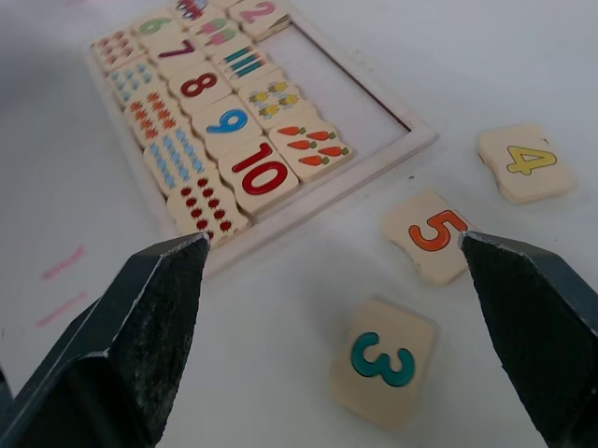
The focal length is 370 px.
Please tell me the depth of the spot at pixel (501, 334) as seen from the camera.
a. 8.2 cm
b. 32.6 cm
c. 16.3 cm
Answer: a.
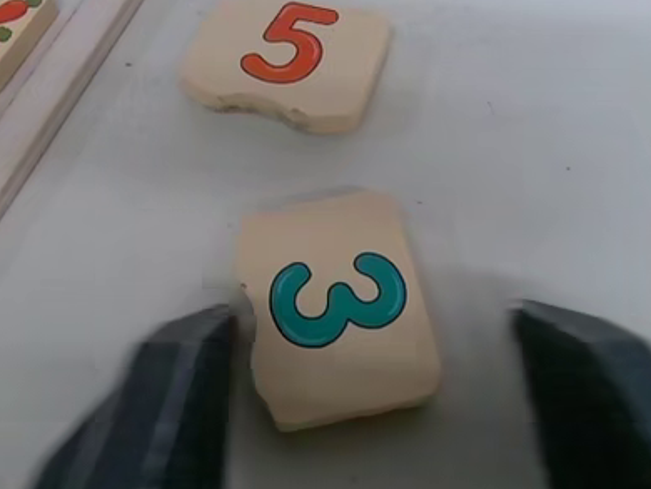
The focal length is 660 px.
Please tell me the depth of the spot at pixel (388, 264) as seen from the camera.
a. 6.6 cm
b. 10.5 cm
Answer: b.
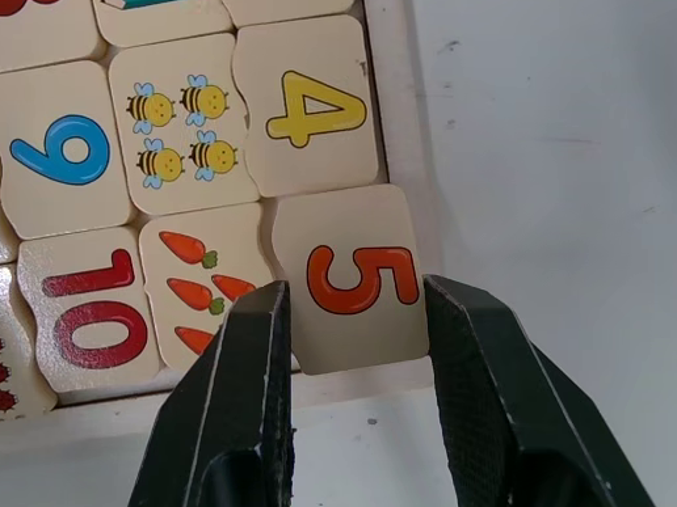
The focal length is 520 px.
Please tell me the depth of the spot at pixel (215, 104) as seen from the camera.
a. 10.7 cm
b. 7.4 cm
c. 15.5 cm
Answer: a.
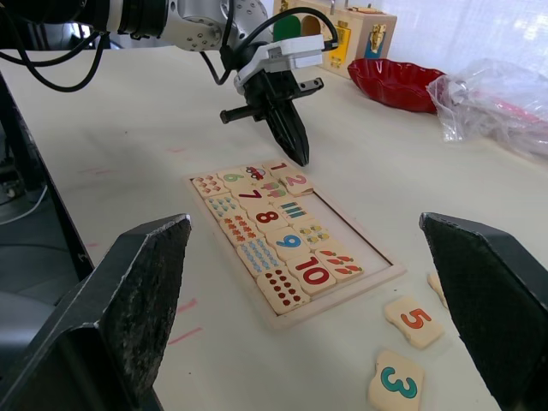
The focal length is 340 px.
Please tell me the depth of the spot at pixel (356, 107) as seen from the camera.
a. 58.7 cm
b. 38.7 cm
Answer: a.
